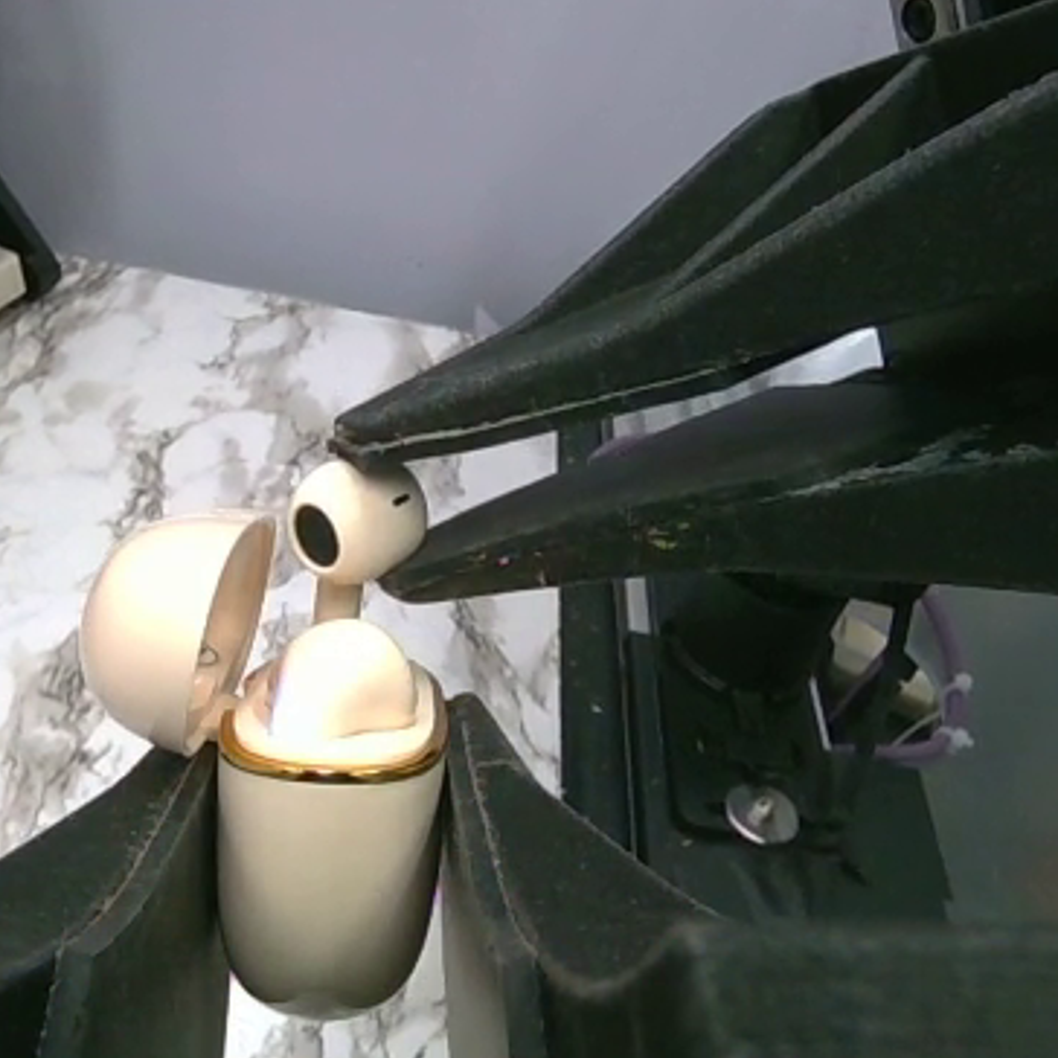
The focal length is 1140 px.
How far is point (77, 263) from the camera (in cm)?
68.6
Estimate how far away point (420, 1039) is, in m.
0.38
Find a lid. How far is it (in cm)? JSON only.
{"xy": [178, 597], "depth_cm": 10.4}
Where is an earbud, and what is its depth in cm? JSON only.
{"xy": [358, 521], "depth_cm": 13.2}
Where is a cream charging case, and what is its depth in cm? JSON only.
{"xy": [326, 821], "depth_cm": 10.2}
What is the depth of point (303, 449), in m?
0.59
